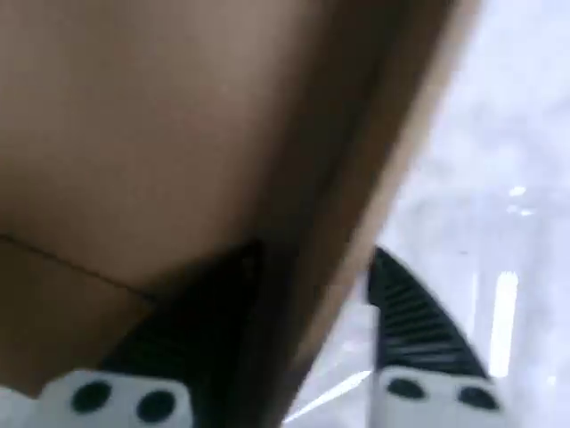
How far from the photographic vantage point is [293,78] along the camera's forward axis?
0.124 meters

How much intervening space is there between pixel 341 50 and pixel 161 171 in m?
0.069

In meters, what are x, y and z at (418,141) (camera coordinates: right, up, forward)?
(0.022, 0.013, 0.072)

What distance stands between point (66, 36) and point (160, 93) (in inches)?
1.31

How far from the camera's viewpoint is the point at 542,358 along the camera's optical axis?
0.461 ft

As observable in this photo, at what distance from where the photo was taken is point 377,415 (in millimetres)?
74

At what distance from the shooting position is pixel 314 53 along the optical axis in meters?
0.122

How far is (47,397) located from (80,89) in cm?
9.3

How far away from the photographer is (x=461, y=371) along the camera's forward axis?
0.271 feet

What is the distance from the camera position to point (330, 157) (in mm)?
128

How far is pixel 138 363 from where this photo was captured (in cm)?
8.3

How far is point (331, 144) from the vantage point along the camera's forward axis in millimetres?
127

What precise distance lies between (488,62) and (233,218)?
0.309 ft

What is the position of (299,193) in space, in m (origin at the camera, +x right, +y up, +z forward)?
(0.002, 0.007, 0.133)

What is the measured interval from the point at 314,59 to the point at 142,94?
5.5cm

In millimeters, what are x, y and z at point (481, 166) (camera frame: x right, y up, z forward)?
(60, 15, 129)

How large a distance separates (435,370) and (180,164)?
0.316ft

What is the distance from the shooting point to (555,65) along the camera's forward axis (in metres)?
0.123
